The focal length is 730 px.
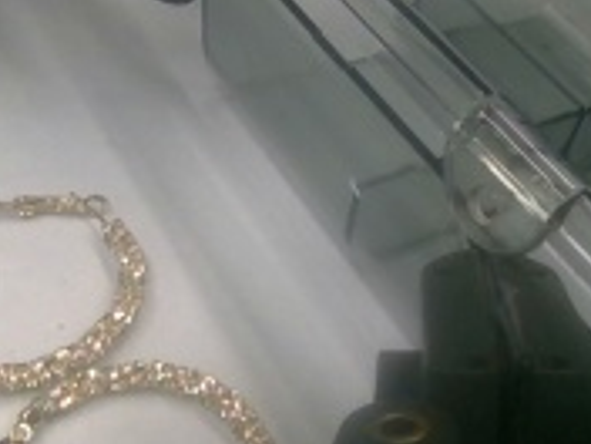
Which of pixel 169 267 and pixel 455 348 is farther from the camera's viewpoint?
pixel 169 267

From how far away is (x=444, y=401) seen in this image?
0.07 m

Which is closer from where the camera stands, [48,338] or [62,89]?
[48,338]

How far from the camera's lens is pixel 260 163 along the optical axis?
6.65 inches

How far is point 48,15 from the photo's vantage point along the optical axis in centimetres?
19.6

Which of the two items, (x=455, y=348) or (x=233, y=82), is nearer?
(x=455, y=348)

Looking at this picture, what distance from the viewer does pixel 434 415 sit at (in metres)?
0.07

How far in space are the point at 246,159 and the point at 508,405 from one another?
10.6 centimetres

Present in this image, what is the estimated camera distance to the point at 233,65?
0.582 ft

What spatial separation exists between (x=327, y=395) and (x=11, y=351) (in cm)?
5.3

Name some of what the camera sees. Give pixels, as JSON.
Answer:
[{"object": "hoops", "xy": [52, 368]}]

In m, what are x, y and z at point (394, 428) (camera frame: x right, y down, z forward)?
(0.009, 0.020, 0.068)

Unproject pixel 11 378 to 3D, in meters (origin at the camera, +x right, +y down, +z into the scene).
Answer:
(-0.045, 0.026, 0.127)

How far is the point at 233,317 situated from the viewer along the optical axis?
0.14 m

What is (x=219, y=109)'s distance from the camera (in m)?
0.18

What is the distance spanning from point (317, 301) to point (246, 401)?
0.03 m

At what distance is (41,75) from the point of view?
18.0 cm

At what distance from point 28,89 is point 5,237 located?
0.04 meters
